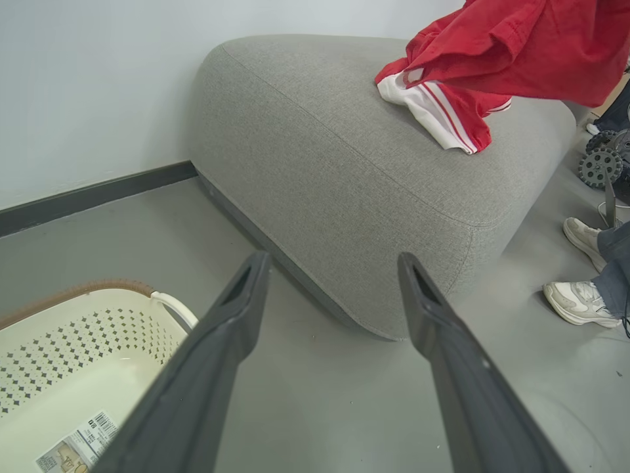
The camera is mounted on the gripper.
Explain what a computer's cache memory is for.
Cache memory keeps frequently used data close to the processor so it can be accessed quickly.

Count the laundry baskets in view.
One

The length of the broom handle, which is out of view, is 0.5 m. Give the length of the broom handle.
0.5 m

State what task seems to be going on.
Handling clothes, perhaps putting laundry in a basket

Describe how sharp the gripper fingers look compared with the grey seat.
Slightly blurrier than the seat

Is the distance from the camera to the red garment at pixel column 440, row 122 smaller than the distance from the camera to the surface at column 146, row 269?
Yes

